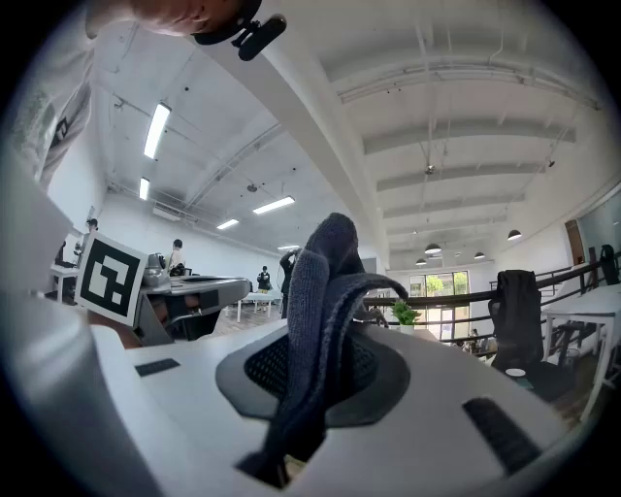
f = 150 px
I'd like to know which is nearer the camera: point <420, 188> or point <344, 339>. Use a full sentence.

In the comparison between point <420, 188> and point <344, 339>, the closer to the camera is point <344, 339>.

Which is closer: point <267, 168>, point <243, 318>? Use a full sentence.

In the depth comparison of point <267, 168> and point <243, 318>, the closer one is point <267, 168>.

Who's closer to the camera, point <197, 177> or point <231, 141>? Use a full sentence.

Comparing point <197, 177> and point <231, 141>, the smaller distance from the camera belongs to point <231, 141>.

